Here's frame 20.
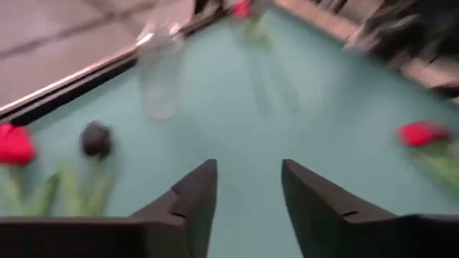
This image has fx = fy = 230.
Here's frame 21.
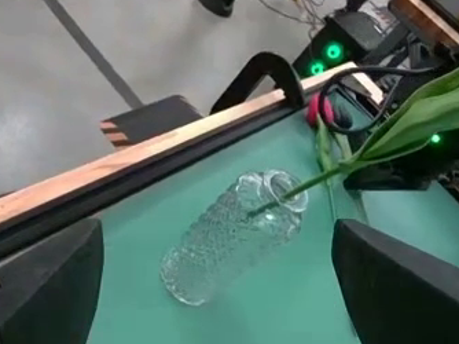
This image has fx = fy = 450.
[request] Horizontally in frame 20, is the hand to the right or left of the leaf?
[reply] Right.
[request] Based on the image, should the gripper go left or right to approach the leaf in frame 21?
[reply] Right.
